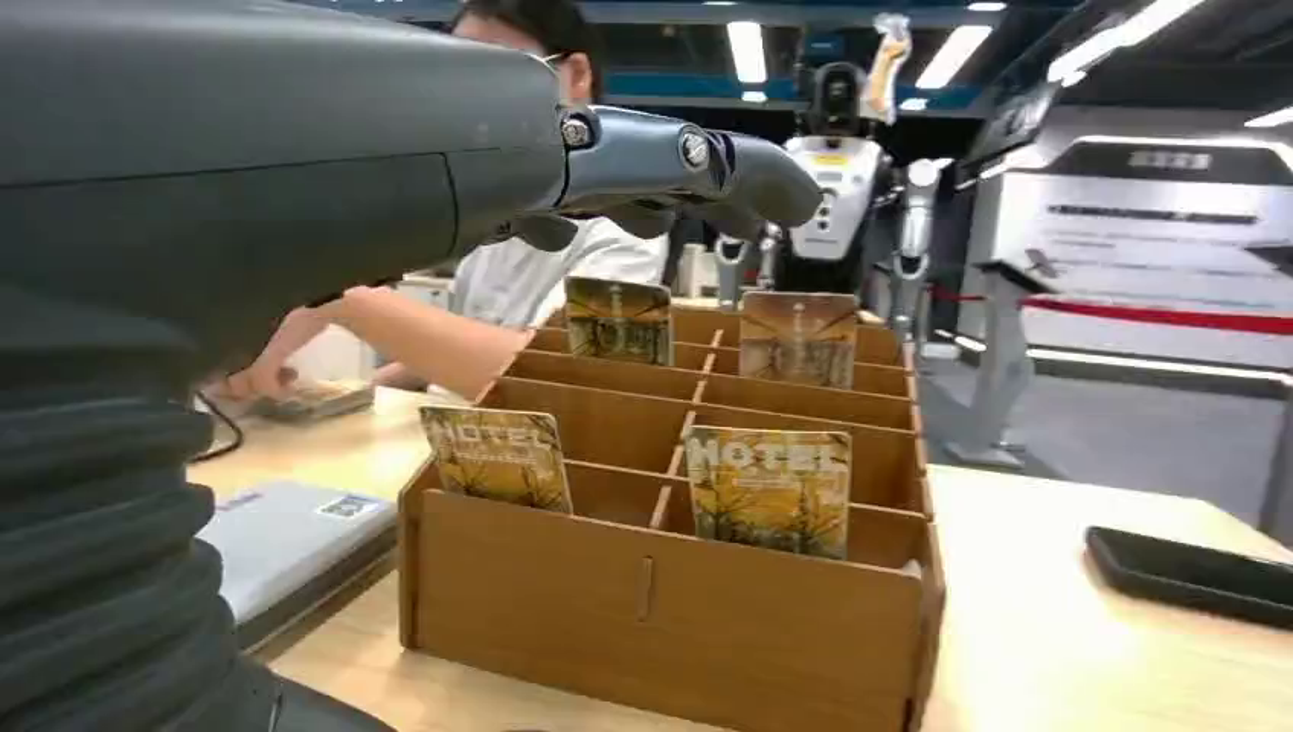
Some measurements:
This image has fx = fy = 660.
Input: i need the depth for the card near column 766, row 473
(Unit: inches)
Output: Approx. 8.5 in
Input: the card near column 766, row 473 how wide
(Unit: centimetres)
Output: Approx. 5.2 cm
